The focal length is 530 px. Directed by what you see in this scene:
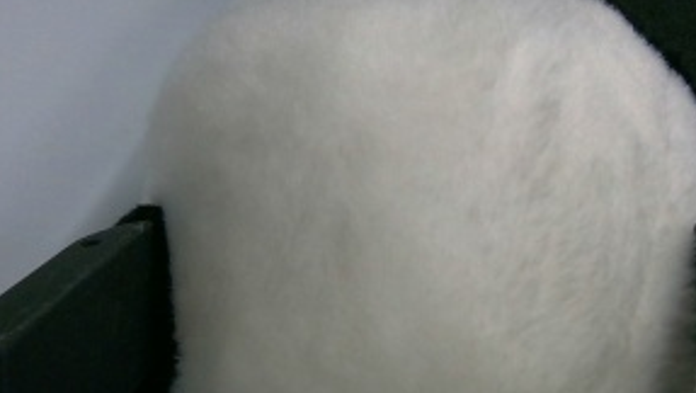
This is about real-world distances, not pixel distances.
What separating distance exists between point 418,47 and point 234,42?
32 millimetres

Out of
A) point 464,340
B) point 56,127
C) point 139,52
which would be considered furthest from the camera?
point 139,52

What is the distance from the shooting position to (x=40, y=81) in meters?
0.183

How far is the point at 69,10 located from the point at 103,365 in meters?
0.174

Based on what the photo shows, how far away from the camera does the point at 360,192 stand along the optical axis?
78mm

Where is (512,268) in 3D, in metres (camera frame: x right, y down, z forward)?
(0.024, 0.010, 0.075)

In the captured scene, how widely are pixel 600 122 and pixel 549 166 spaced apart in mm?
12

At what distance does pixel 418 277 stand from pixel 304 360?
0.070 ft

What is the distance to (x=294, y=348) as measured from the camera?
0.259 feet

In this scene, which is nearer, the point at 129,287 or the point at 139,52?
the point at 129,287

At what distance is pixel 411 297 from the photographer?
0.075m

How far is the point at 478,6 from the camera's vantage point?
86 mm

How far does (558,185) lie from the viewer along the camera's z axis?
0.078 m

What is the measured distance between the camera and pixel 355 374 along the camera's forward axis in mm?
76

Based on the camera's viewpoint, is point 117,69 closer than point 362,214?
No

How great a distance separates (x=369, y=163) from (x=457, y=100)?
1.7 cm

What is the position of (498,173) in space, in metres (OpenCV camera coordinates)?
(0.022, -0.003, 0.077)

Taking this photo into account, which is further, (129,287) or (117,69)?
(117,69)

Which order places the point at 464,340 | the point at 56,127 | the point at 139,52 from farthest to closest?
the point at 139,52 → the point at 56,127 → the point at 464,340

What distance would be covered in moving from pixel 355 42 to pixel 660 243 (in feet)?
0.191

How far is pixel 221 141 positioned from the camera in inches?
3.44

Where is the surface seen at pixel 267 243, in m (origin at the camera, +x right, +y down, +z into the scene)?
(-0.012, 0.007, 0.082)

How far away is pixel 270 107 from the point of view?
85 mm
